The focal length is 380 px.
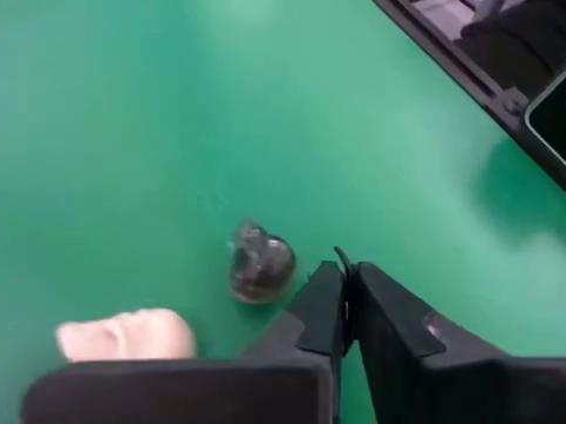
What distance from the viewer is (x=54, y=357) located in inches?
3.31

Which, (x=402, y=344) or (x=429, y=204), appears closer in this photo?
(x=402, y=344)

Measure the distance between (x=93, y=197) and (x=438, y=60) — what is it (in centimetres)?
11.7

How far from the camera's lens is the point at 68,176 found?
99 millimetres

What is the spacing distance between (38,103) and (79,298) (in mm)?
54

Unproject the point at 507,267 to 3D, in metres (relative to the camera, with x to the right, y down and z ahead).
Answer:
(0.064, 0.016, 0.103)

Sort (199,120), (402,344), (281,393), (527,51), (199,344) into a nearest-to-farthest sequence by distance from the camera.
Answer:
(281,393) → (402,344) → (199,344) → (199,120) → (527,51)

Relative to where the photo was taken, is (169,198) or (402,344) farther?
(169,198)

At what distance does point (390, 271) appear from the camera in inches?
3.89

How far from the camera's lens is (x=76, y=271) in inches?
3.59

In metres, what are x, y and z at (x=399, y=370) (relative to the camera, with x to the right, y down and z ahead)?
(0.020, 0.027, 0.064)

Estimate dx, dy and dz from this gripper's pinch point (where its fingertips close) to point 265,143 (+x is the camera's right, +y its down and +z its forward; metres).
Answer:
(-0.024, -0.039, 0.001)

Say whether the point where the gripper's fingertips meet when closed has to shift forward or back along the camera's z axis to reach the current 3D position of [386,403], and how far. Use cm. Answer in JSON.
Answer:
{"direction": "back", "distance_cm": 3.6}

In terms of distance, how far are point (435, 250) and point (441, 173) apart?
0.03m

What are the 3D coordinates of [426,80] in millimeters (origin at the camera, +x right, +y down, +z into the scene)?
(48, -44, 125)

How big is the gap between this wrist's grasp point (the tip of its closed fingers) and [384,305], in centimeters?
3.3

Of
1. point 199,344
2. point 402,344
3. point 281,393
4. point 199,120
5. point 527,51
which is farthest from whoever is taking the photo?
point 527,51

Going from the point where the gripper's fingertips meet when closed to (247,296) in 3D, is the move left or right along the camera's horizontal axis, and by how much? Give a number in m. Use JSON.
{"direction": "left", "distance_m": 0.027}

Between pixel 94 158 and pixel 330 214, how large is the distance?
0.206ft

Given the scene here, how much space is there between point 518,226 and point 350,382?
68 mm

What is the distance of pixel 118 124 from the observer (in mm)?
106

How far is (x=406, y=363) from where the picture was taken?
6.0 cm

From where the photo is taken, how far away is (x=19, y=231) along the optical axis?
0.09m

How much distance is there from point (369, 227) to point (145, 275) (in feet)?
0.19

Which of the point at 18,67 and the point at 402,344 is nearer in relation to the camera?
the point at 402,344

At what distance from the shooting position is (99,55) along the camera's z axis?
4.45 inches

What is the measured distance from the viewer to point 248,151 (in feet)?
0.35
